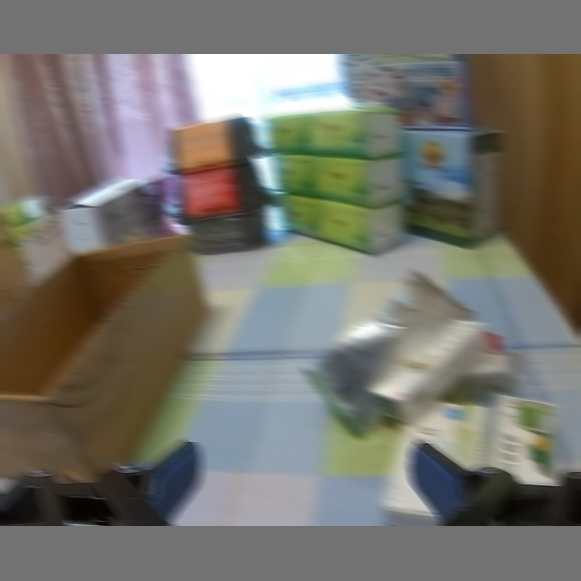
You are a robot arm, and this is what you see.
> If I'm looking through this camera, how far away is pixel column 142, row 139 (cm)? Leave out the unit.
165.6
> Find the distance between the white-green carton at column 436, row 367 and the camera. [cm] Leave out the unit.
33.2
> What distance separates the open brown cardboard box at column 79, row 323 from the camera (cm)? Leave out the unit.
56.4
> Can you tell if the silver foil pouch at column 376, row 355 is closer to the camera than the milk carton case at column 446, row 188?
yep
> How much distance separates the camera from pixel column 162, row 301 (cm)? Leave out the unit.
45.0
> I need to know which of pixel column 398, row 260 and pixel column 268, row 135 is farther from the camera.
pixel column 268, row 135
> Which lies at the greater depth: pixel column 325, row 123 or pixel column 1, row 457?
pixel column 325, row 123
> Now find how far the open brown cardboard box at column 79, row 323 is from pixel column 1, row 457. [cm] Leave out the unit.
27.8
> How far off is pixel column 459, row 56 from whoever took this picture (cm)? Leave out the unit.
55.4
